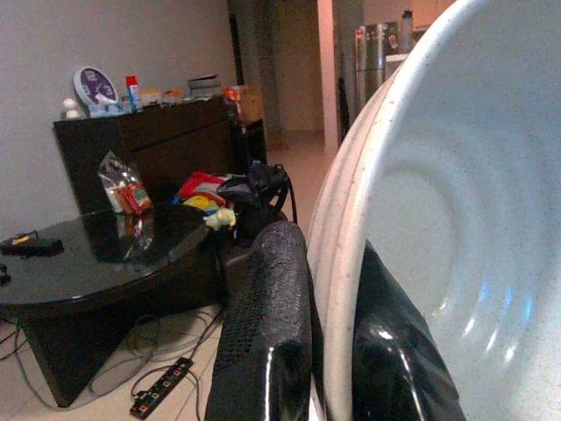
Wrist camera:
More than 30 cm between the camera and the spot at pixel (516, 267)? no
In terms of distance from the camera, does the bowl at (455, 194) exceed the spot at pixel (173, 357)? no
Give me the depth of the spot at pixel (88, 384). approximately 109.4 cm
If I'm looking through this camera, how far away is the spot at pixel (537, 63)? approximately 10.1 cm
What's the camera depth reading for the spot at pixel (532, 310)? approximately 13.5 cm
What depth does the camera see the spot at pixel (416, 150) at? approximately 11.5 cm
